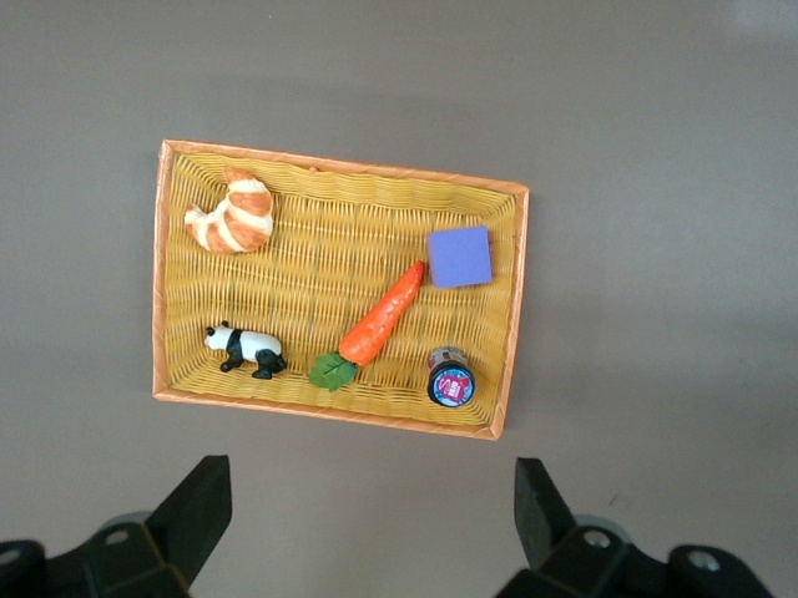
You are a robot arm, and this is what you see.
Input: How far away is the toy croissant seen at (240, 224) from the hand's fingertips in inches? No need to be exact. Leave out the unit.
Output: 17
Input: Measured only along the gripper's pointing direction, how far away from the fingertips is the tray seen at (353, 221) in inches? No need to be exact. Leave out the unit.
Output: 16
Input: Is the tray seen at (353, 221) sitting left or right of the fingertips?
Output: left
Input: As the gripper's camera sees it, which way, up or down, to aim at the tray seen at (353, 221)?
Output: up
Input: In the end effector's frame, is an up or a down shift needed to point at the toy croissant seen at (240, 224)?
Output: up
